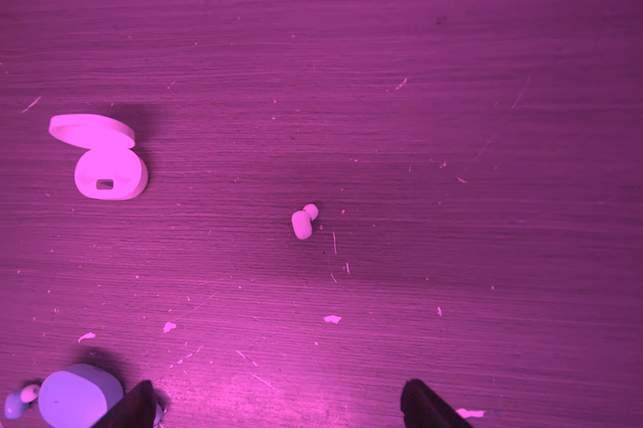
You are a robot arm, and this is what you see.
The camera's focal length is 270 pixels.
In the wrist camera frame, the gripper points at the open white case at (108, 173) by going up.
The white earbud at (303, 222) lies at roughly 21 cm from the camera.
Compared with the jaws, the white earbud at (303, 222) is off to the right.
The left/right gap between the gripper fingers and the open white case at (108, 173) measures 14 cm left.
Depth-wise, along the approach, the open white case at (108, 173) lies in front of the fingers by 16 cm.
